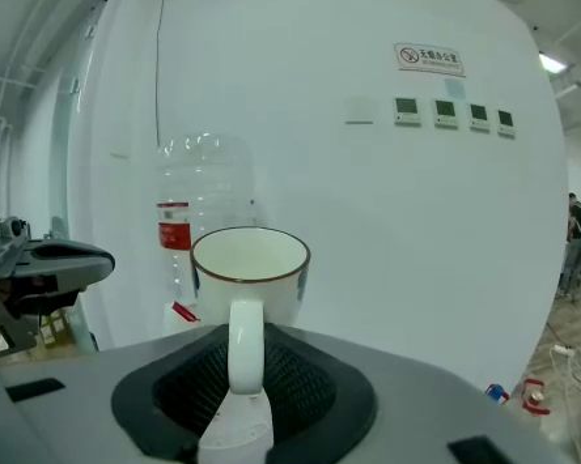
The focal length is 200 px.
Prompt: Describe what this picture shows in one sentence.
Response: A white cup with a dark rim is seen close up in front of a gripper, with a large water jug, a white wall with a sign and four small control panels in the background.

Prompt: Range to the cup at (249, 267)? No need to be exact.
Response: 13 cm

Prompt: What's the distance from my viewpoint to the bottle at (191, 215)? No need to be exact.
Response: 35 cm

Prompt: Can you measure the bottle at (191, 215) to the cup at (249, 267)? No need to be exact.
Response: 28 cm

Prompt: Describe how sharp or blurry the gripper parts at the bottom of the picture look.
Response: Somewhat blurry

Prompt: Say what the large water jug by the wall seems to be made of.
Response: Clear plastic

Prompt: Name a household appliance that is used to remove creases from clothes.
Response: An iron

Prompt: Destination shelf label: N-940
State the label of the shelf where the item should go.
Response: N-940

